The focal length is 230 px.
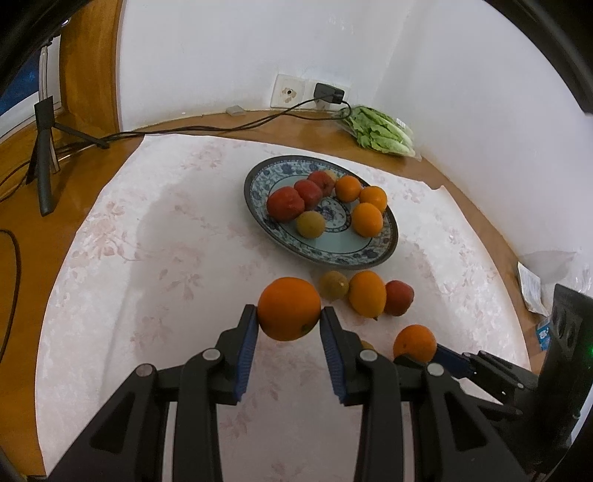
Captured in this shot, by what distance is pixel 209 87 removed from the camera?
0.331 meters

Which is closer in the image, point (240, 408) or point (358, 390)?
point (358, 390)

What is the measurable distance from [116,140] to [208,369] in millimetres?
397

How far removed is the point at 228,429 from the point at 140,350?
0.249ft

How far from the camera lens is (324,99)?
1.496 feet

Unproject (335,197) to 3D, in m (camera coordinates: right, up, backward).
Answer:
(0.058, 0.068, -0.266)

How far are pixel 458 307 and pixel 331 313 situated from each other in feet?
0.721

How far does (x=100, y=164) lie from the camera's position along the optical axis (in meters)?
0.224

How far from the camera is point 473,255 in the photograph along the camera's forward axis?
291mm

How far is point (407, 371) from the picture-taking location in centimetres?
6.9

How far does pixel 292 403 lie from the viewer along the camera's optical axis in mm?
125

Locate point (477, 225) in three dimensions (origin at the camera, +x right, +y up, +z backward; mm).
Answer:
(456, 69, -407)

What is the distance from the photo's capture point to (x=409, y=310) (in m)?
0.196

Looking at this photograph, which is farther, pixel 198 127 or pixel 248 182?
pixel 198 127

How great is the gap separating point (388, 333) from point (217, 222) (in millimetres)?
182

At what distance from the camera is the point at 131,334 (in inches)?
4.78

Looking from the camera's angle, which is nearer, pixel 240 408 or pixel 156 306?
pixel 240 408
